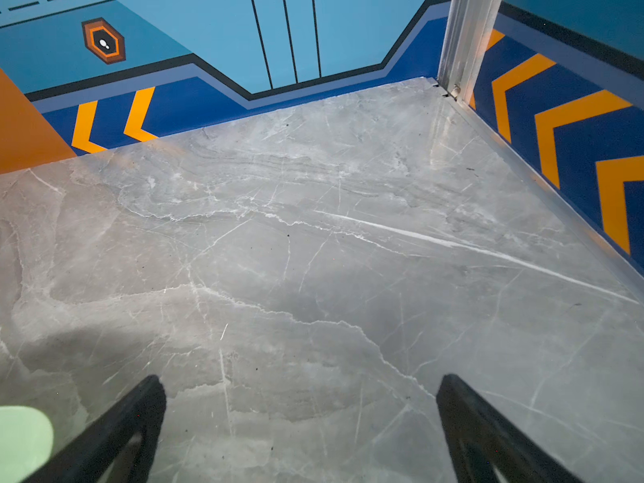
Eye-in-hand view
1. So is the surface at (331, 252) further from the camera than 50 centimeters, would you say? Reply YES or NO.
NO
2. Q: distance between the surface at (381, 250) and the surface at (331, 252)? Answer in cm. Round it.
4 centimeters
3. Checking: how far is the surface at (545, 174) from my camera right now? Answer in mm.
320 millimeters
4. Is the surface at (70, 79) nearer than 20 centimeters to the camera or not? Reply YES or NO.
NO
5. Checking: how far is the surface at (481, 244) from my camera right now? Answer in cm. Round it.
22 centimeters
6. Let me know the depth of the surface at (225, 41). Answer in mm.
336 millimeters
